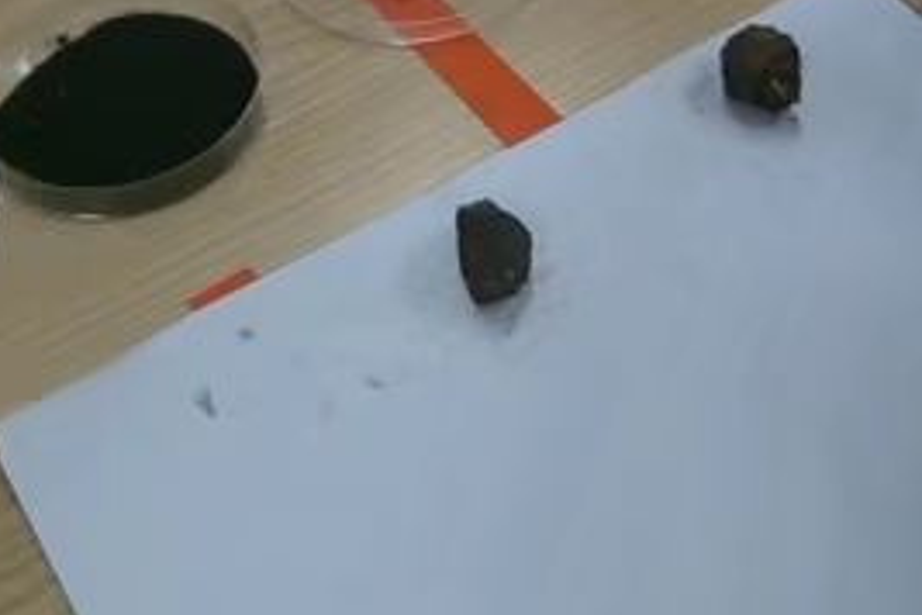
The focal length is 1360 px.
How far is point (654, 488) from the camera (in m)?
0.322
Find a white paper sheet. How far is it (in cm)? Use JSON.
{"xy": [723, 592], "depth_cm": 30.5}
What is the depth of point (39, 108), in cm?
41.4
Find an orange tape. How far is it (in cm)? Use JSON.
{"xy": [485, 81], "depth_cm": 41.4}
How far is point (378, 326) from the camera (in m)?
0.357
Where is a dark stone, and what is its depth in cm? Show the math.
Position in the image: (492, 236)
Edges: (493, 202), (493, 305)
Span in pixels = 305 - 202 = 103 px
Actual span ~ 2.7 cm
Depth = focal length * actual span / span in pixels = 1360 * 2.7 / 103 = 35.7 cm
